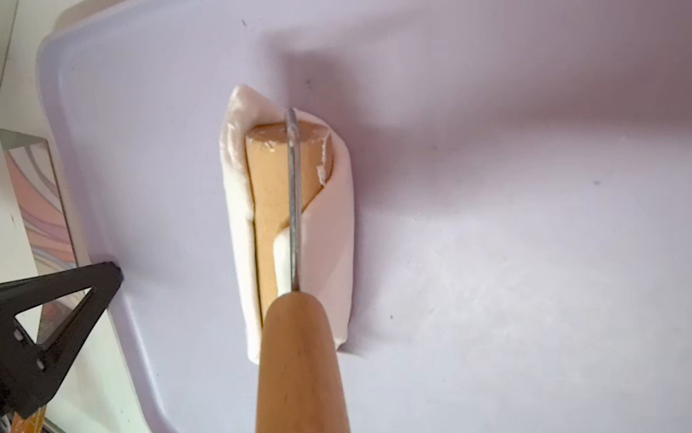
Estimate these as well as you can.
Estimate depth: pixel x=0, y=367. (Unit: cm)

24.4 centimetres

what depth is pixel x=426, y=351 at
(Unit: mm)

185 millimetres

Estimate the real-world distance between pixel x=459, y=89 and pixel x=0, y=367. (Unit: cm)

26.8 centimetres

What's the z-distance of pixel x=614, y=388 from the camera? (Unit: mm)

150 millimetres

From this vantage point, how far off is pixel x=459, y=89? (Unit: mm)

145 millimetres

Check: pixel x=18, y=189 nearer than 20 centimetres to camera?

no

